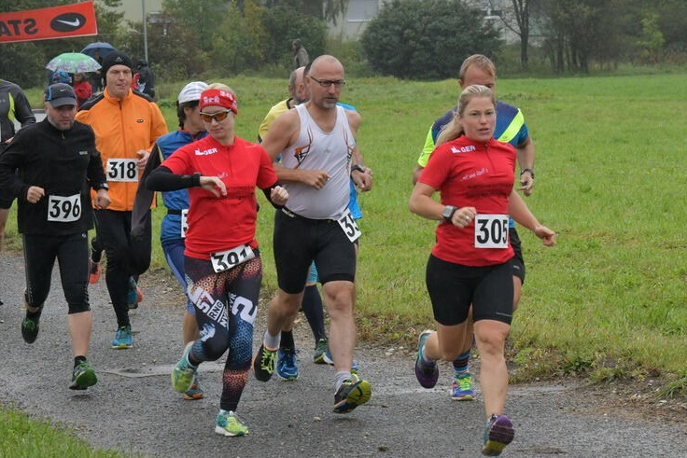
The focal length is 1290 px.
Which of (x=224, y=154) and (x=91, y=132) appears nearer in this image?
(x=224, y=154)

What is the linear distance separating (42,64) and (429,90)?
20472 mm

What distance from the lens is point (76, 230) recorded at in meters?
8.96

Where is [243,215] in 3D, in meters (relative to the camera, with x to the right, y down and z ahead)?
(-0.59, -0.08, 7.60)

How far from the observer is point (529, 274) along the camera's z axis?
1240 centimetres

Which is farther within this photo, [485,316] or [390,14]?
[390,14]

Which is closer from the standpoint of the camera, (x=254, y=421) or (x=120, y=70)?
(x=254, y=421)

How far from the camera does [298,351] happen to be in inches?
389

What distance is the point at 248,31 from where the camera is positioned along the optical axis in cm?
7572

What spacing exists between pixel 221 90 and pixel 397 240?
7418mm

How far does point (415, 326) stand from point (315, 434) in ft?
10.1

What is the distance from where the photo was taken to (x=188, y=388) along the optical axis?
317 inches

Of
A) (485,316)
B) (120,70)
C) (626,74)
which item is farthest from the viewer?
(626,74)

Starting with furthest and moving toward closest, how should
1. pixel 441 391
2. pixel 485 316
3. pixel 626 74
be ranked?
pixel 626 74 → pixel 441 391 → pixel 485 316

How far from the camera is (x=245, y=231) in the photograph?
758 centimetres

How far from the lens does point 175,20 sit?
215ft

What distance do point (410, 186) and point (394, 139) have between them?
8723 mm

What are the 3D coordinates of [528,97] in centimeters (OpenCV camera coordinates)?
(620, -441, 4361)

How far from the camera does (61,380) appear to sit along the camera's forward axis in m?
8.97

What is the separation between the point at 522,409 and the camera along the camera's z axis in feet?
25.6

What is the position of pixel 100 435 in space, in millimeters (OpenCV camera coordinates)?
(-1400, 1188, 7390)

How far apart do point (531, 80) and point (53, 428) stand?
56.2m

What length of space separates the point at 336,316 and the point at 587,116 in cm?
2773
